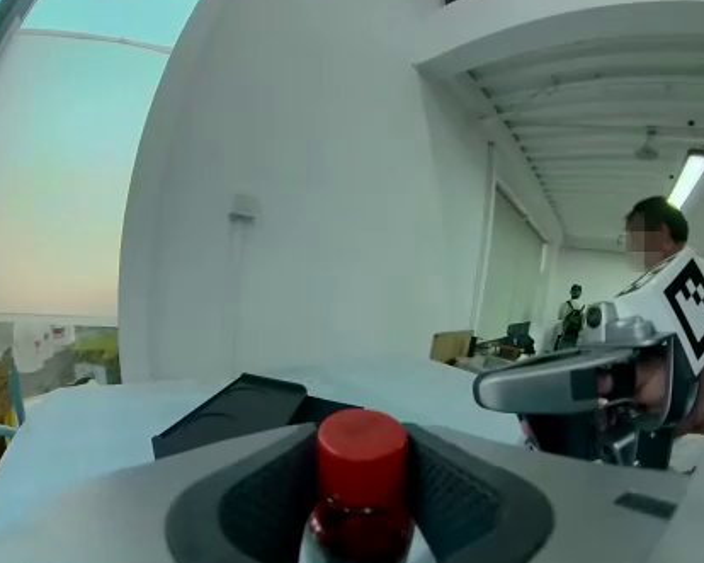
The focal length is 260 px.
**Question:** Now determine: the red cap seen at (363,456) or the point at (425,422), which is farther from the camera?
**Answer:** point at (425,422)

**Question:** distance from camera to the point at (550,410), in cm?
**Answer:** 11.9

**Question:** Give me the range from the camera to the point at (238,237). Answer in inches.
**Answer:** 33.6

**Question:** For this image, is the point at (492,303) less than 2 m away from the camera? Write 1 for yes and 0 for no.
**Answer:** 0

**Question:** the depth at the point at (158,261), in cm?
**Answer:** 69.1

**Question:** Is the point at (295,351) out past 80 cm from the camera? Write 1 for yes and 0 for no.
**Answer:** 1

